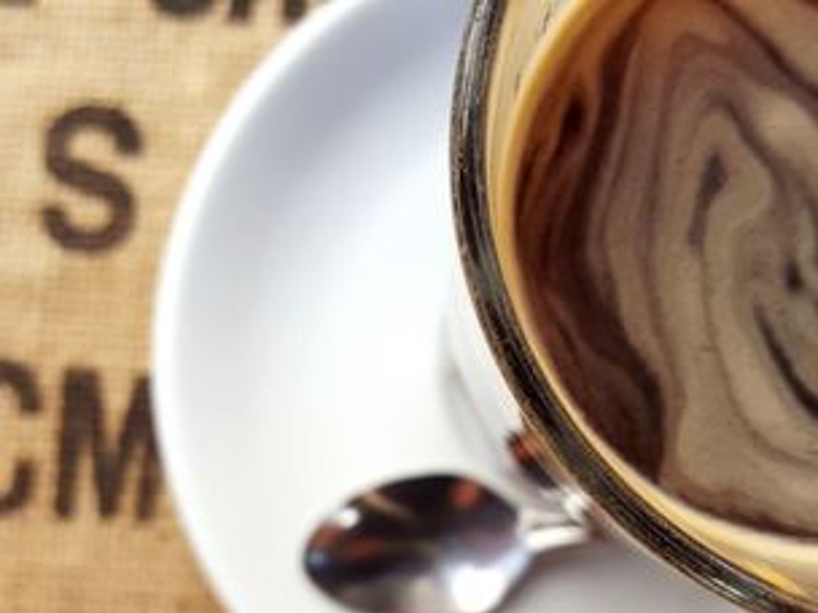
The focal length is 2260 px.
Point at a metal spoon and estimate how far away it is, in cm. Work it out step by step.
Position in the image: (434, 549)
Endpoints: (305, 563), (596, 536)
Size in pixels = sqrt((596 - 305)^2 + (563 - 536)^2) = 292 px
Actual size: about 5.2 cm
Depth = focal length * actual size / size in pixels = 2260 * 5.2 / 292 = 40.2 cm
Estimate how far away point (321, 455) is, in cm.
40.9
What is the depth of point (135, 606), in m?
0.421
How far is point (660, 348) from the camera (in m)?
0.377
